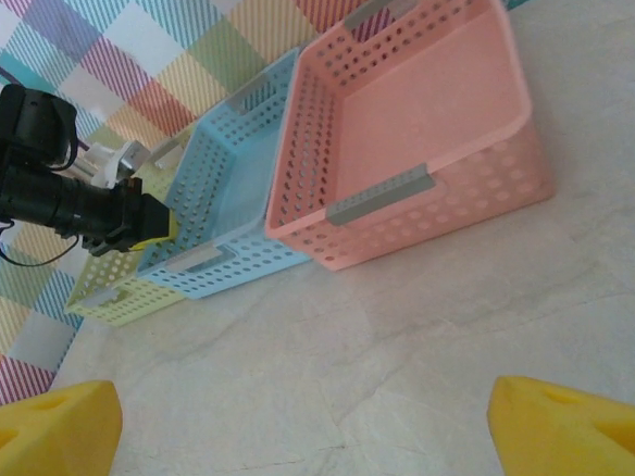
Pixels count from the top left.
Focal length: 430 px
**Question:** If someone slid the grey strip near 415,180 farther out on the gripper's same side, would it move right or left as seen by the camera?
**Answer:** right

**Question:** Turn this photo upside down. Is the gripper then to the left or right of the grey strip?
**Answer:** right

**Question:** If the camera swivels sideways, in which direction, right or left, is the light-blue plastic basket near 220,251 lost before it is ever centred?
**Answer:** right

